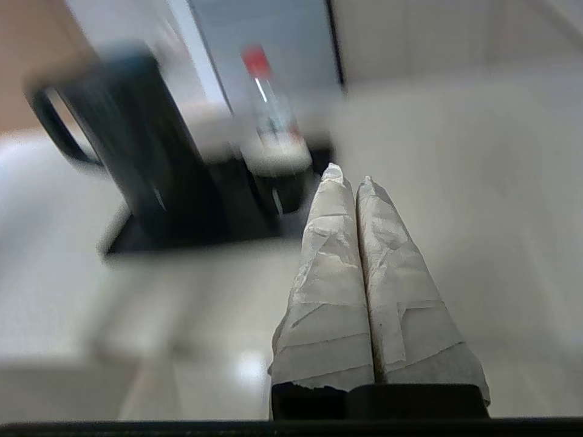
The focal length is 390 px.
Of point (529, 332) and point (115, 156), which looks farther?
point (115, 156)

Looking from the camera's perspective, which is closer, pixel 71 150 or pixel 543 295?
pixel 543 295

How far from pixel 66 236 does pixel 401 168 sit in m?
0.551

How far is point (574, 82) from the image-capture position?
2.125 feet

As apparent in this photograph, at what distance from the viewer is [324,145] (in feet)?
2.271

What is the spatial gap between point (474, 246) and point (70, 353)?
0.515 meters

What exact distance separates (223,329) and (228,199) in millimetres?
224

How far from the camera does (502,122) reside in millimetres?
624

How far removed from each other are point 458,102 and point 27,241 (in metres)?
0.780

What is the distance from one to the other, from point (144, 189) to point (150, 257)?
9.8 cm

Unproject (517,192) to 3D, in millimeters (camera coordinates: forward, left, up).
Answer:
(515, -311, 35)

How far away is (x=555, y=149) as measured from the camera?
1.821 ft

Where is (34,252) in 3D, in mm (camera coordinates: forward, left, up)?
(651, 405, -55)

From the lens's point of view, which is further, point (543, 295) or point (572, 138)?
point (572, 138)

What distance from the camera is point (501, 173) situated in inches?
21.59

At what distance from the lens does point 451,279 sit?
0.433 metres

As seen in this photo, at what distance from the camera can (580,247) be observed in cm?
43.1

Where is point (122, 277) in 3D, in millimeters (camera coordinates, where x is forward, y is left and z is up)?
(563, 232, -83)

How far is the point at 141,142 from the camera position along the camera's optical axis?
536 mm

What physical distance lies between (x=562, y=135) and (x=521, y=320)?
0.347 m

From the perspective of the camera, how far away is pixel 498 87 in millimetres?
688
